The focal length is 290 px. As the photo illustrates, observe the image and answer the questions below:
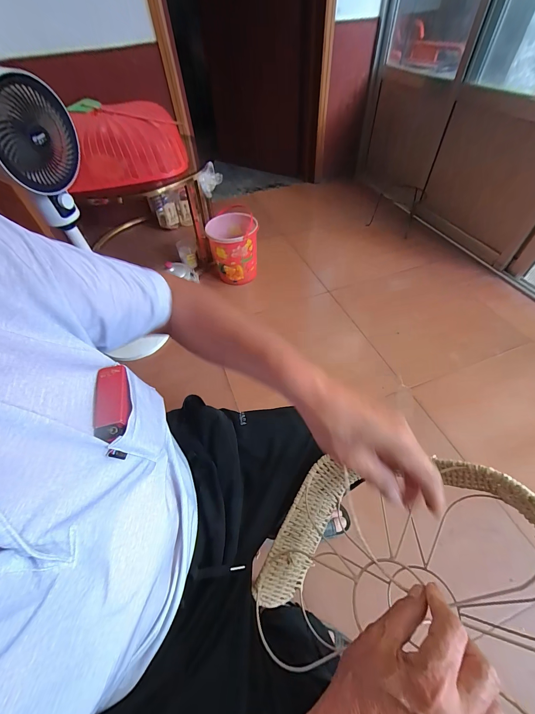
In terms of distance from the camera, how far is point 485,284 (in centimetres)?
138.0

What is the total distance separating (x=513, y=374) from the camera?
42.68 inches

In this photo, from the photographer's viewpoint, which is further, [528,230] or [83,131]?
[528,230]

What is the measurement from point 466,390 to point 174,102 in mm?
1790

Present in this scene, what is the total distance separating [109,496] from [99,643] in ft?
0.385

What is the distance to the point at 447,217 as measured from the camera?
155.5 centimetres

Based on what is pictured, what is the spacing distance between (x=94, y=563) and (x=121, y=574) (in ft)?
0.130

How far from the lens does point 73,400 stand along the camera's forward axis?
0.236 metres

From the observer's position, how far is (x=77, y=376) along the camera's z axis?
0.245m

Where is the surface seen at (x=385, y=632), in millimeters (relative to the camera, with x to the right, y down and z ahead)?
(106, 247, 258)

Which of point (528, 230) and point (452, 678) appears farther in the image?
point (528, 230)

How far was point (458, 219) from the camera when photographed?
59.53 inches

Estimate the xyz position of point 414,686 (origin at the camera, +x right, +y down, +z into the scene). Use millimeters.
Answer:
(112, 250, 218)

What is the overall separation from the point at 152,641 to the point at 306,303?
1282 mm

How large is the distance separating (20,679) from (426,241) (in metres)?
1.966

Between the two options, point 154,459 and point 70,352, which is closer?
point 70,352

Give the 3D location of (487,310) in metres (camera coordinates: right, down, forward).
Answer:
(0.961, -0.203, 1.256)

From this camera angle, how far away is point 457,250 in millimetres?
1534

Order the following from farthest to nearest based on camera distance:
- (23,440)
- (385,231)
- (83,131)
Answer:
(385,231), (83,131), (23,440)

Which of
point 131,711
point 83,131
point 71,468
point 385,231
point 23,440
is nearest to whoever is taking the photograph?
point 23,440

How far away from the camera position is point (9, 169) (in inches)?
24.25

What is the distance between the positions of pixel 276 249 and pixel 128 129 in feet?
2.658

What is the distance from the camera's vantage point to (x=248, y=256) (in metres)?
1.311
